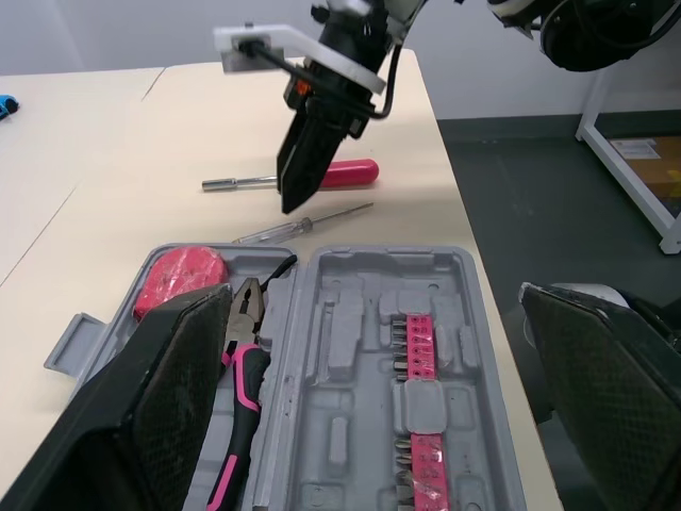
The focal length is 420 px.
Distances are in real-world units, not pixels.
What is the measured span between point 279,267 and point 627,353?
257 mm

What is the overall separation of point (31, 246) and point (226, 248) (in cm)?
19.8

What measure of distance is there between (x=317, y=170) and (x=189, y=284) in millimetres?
125

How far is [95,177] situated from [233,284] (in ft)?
0.832

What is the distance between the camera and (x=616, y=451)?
0.222 ft

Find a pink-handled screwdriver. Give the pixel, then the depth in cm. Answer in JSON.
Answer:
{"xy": [358, 170], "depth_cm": 39.6}

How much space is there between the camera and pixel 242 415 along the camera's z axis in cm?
22.8

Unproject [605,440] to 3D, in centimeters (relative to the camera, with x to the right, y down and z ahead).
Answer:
(4.4, 3.1, 7.0)

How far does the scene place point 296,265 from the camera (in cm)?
30.5

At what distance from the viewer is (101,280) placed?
13.33 inches

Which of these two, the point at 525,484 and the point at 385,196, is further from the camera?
the point at 385,196

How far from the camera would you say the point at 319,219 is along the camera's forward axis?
0.375 meters

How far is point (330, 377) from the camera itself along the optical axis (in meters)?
0.249

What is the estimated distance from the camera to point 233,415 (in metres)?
0.239

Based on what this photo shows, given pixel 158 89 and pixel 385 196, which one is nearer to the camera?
pixel 385 196

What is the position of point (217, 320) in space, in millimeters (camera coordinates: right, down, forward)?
(-27, 14, 91)

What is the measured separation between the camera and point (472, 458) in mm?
221

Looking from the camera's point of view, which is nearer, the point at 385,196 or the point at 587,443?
the point at 587,443
